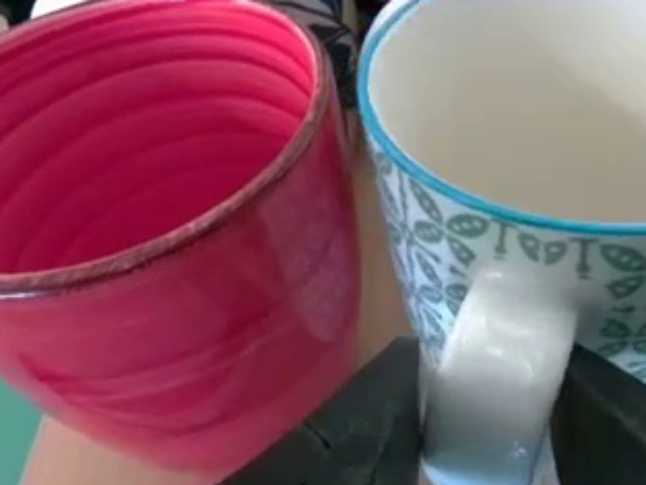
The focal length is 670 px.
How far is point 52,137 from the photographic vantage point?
0.165 m

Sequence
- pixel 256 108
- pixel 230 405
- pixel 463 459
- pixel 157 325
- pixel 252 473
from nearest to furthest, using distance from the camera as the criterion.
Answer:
pixel 252 473
pixel 463 459
pixel 157 325
pixel 230 405
pixel 256 108

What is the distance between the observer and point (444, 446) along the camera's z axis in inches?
3.69

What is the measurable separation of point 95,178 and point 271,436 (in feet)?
0.248

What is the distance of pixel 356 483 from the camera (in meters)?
0.061

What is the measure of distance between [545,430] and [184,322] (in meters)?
0.061

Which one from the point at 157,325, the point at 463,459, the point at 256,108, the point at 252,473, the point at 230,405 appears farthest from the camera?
the point at 256,108

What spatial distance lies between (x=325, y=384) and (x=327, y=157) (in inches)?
2.22

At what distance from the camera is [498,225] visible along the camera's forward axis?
8.5 cm

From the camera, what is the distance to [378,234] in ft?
0.739

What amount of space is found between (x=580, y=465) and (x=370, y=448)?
3.4 centimetres

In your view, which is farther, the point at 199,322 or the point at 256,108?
the point at 256,108

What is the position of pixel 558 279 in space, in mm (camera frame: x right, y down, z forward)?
(32, 5, 87)

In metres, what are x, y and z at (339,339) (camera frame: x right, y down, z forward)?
(0.004, 0.022, 0.151)

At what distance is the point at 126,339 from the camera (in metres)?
0.115

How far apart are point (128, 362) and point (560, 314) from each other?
0.073 metres

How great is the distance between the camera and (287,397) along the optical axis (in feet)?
0.474

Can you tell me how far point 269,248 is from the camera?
116 mm

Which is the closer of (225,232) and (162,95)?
(225,232)

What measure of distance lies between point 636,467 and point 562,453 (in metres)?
0.025

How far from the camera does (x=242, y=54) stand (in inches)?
6.09

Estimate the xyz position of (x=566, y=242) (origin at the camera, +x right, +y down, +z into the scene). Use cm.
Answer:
(3.1, 0.0, 8.2)

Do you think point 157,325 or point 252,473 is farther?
point 157,325
